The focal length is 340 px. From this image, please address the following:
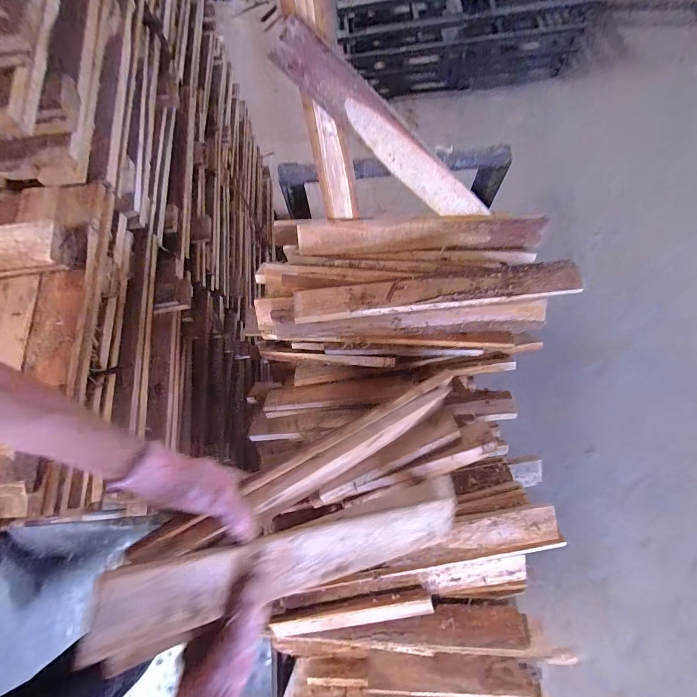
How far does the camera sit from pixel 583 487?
1560mm

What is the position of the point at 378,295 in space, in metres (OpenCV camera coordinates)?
(0.053, -0.094, 0.597)

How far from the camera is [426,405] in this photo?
56.5 cm

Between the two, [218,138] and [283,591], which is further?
[218,138]

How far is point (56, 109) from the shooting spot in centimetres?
47.1

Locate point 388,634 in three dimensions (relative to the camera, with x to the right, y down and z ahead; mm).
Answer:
(77, 550, 646)

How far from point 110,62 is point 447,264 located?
74.4 centimetres

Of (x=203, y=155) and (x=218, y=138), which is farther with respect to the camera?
(x=218, y=138)

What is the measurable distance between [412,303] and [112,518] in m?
1.045

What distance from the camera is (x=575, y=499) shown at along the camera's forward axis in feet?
5.018

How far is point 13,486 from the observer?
0.399 m

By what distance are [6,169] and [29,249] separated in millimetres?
163

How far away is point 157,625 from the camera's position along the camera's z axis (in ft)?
1.008

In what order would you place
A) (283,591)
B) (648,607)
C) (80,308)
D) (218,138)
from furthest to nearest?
1. (648,607)
2. (218,138)
3. (80,308)
4. (283,591)

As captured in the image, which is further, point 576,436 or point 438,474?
point 576,436

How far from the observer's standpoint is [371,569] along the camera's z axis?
608mm

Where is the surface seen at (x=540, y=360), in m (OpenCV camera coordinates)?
(0.972, 0.062, 1.702)

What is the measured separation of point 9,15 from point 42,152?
0.154 metres

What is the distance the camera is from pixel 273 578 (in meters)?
0.372

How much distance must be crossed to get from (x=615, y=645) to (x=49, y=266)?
212.0cm

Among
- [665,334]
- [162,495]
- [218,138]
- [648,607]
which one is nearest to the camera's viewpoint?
[162,495]

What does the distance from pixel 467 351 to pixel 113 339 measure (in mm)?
628

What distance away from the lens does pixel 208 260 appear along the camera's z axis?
0.925m
